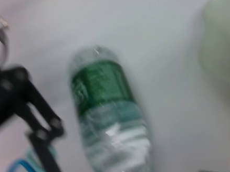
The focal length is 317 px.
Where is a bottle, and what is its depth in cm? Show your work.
Pixel: (110, 122)
Edge pixels: (79, 127), (143, 114)
Apparent size = sqrt((143 - 79)^2 + (127 - 114)^2) = 65 px
Physical size ≈ 6.0 cm
Depth = focal length * physical size / apparent size = 317 * 6.0 / 65 = 29.3 cm
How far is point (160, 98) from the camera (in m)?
0.34
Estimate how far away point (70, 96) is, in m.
0.37
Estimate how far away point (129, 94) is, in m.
0.30
